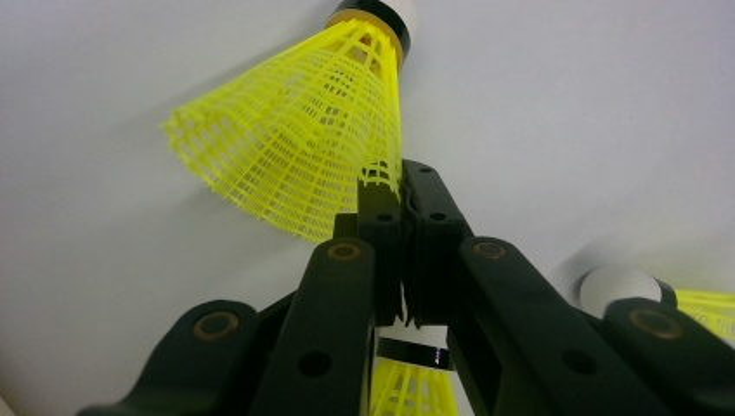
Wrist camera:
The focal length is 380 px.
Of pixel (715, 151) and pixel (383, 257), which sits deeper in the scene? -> Farther: pixel (715, 151)
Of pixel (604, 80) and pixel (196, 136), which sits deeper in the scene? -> Farther: pixel (604, 80)
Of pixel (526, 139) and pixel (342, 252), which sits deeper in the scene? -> Farther: pixel (526, 139)
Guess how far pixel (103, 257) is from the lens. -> Close to 116 millimeters.
